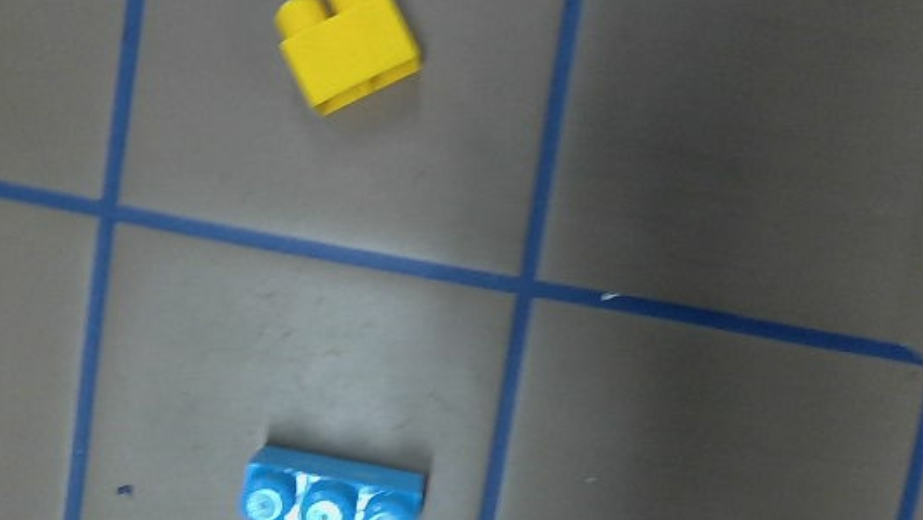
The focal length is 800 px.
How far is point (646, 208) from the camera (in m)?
0.44
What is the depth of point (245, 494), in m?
0.42
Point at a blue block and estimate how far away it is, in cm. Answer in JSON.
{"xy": [338, 498], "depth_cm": 42.5}
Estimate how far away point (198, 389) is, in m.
0.46
